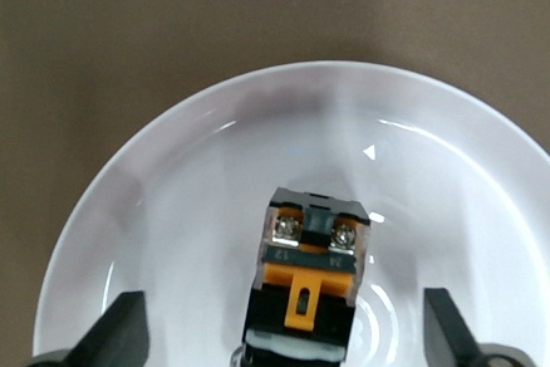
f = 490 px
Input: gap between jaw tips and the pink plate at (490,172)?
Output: Around 8.0 centimeters.
